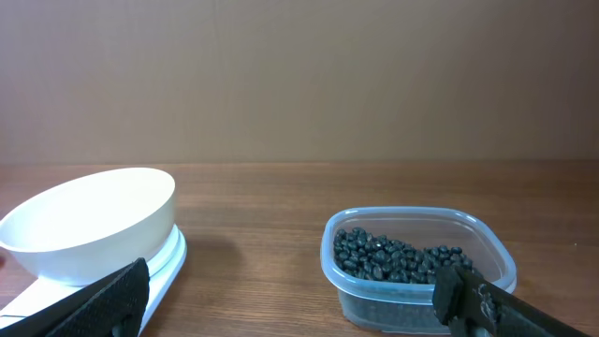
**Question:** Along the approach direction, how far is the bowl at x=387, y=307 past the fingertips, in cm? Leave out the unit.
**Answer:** 10.5

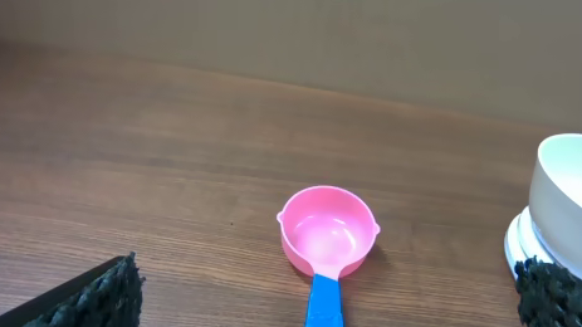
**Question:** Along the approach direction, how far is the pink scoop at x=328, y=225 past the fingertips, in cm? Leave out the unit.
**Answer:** 20.6

